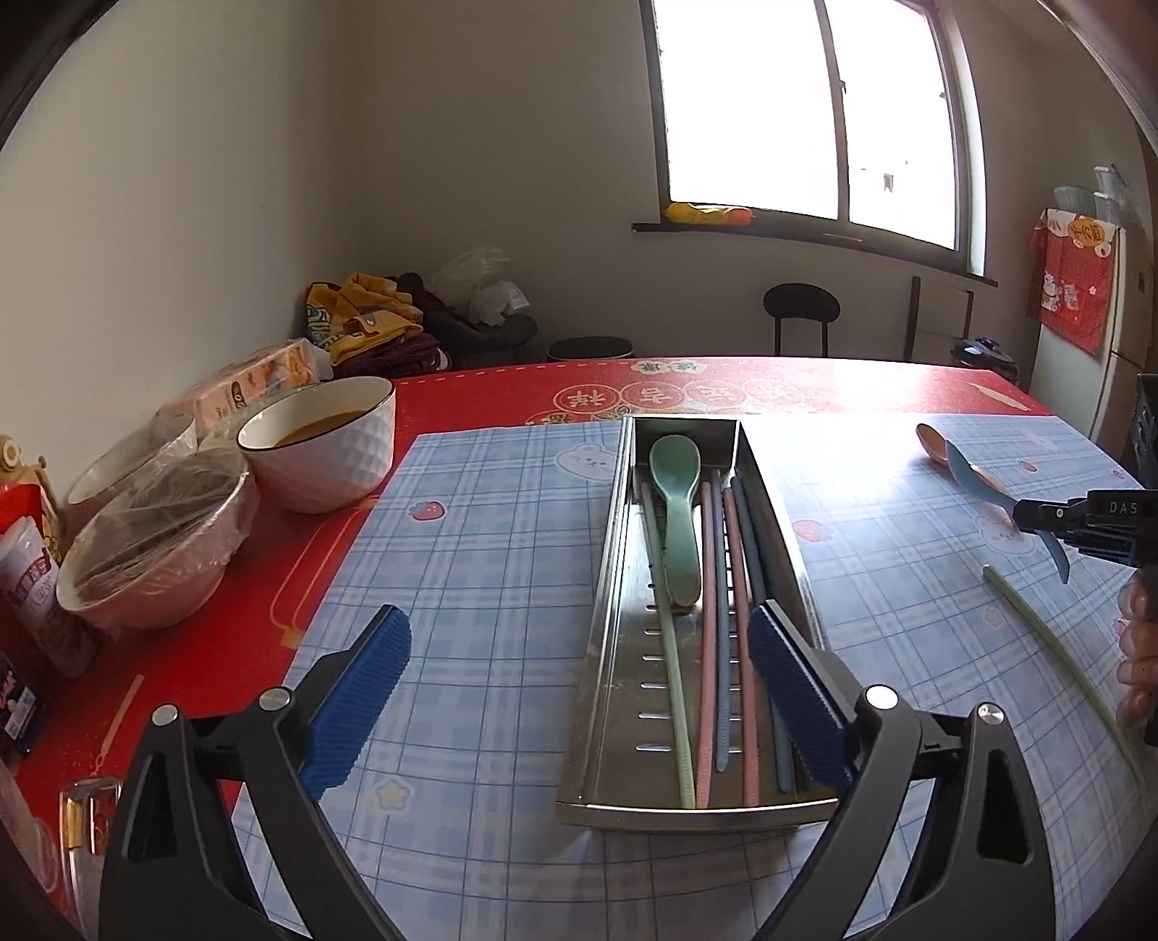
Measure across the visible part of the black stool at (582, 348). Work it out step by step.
True size ≈ 22.7 cm
Edges: (547, 350), (632, 346)
Size in pixels = √((632 - 547)² + (350 - 346)²) = 85 px
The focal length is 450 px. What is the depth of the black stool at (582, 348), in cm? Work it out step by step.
Distance = focal length × true size / size in pixels = 450 × 22.7 / 85 = 120.2 cm
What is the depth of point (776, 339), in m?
1.204
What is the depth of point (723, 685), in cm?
17.5
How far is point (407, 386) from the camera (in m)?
0.571
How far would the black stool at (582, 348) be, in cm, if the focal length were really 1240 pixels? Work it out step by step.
Distance = focal length × true size / size in pixels = 1240 × 22.7 / 85 = 331.2 cm
